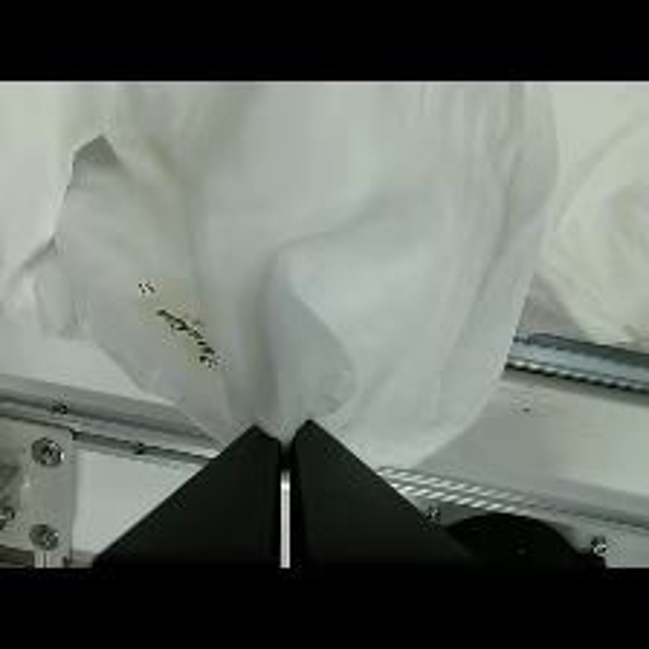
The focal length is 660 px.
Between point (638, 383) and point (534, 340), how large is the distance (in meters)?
0.063

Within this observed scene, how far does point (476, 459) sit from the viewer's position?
1.319 ft

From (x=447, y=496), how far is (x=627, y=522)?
108 mm

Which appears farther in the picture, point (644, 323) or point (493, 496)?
point (493, 496)

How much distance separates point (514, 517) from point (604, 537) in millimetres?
56

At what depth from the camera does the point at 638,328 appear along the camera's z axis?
30.1cm

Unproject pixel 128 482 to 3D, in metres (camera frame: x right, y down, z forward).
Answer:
(-0.101, 0.081, 0.439)

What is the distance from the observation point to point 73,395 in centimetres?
41.8

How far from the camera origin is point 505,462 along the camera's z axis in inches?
15.78

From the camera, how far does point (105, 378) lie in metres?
0.411

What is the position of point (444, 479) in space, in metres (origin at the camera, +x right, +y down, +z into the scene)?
(0.100, 0.074, 0.408)

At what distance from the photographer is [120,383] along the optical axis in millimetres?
411

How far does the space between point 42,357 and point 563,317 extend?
29.6 centimetres

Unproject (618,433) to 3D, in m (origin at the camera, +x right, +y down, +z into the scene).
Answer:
(0.194, 0.042, 0.385)

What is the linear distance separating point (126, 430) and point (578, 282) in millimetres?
276

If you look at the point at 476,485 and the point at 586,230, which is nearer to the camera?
the point at 586,230

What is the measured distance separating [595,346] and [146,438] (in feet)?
0.887

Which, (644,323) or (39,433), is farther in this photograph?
(39,433)

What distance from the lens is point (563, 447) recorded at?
15.46 inches

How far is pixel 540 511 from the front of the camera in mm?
408

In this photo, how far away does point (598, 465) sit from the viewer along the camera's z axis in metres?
0.394
